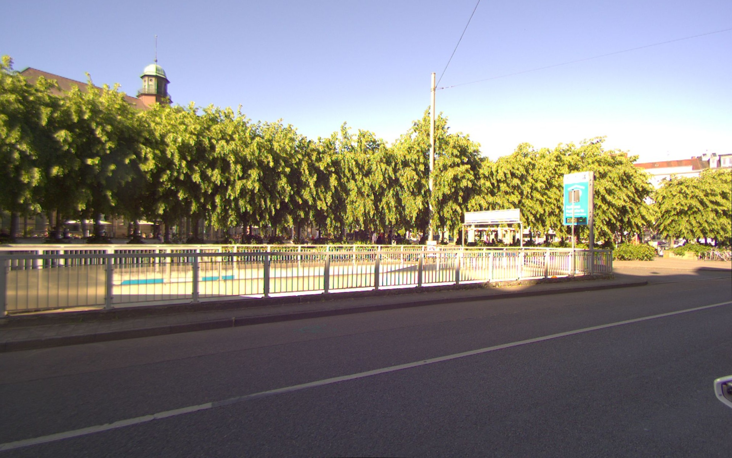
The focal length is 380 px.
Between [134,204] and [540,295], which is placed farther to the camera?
[134,204]

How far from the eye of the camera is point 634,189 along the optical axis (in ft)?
84.8

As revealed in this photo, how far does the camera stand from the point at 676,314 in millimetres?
7391

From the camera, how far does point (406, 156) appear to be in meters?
21.8

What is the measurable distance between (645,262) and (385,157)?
16.8 metres

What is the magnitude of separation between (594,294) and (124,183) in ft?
66.0

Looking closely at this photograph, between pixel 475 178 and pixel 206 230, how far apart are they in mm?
40982

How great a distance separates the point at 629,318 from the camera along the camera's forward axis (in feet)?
22.5

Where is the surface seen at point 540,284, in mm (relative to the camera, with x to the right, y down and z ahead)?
(5260, 1542, 11528)

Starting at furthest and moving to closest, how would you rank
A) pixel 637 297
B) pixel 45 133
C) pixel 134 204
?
pixel 134 204
pixel 45 133
pixel 637 297

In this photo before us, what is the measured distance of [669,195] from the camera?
29.7 metres

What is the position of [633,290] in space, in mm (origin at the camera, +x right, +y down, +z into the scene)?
(7925, 1690, 11219)

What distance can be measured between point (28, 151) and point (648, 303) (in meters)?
20.1

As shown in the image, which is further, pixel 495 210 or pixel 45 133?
pixel 495 210

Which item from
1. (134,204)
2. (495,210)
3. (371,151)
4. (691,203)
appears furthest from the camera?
(691,203)

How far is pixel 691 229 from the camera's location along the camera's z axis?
2927cm

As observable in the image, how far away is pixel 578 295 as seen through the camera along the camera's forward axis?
33.5 ft

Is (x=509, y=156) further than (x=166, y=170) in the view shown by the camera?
Yes

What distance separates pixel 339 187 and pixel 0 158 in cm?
1394

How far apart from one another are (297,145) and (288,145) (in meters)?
1.13

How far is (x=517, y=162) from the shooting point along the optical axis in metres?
23.8

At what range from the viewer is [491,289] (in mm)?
10334

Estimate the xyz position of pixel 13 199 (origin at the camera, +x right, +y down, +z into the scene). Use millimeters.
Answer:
(-12970, -1124, 13683)
